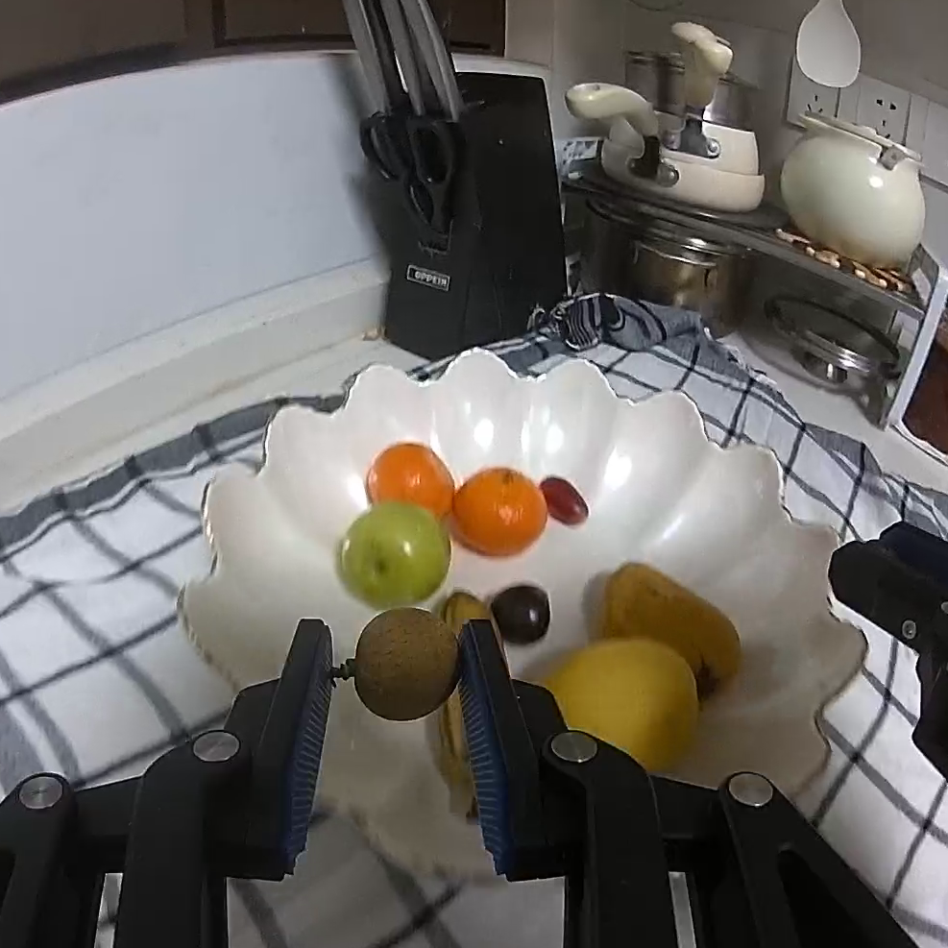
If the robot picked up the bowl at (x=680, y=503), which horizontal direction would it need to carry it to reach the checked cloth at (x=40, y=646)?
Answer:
Left
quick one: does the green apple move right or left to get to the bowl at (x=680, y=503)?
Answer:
Right
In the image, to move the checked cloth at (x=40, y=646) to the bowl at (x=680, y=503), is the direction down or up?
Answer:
Up
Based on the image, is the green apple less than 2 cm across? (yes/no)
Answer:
No
